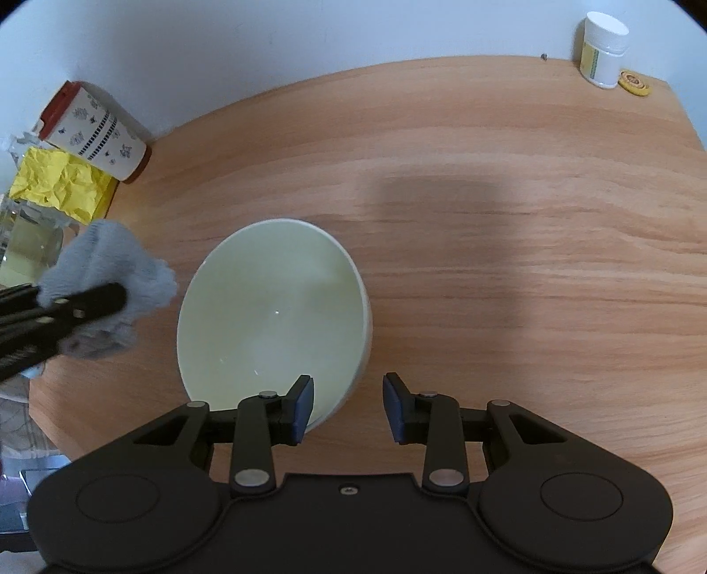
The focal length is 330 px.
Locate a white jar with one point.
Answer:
(603, 49)

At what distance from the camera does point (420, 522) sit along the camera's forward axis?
1.79 inches

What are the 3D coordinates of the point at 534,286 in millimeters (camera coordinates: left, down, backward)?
(-116, -11, -180)

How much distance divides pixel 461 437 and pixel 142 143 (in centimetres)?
50.1

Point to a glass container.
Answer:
[27,239]

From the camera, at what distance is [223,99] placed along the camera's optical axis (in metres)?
0.327

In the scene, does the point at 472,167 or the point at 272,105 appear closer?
the point at 472,167

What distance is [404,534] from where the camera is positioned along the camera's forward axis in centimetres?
4.3

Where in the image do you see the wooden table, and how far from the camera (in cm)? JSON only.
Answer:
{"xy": [508, 221], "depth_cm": 19.4}

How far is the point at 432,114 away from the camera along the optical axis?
233 mm

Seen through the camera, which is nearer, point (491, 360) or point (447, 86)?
point (491, 360)

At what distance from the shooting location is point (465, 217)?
0.206m

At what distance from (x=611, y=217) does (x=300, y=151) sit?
0.840ft

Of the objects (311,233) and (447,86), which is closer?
(311,233)

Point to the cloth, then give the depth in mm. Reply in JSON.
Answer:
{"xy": [111, 265], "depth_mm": 155}

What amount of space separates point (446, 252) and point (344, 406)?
0.389 ft

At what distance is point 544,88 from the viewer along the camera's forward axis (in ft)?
0.661

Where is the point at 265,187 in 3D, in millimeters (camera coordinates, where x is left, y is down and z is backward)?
(71, -103, -274)

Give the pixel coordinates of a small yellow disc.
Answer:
(634, 83)

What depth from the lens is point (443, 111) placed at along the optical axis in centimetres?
23.0

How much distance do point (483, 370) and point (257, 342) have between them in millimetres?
134

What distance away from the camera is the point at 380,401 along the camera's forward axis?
0.199 metres

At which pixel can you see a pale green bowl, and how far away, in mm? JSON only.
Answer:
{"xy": [274, 318], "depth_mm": 193}
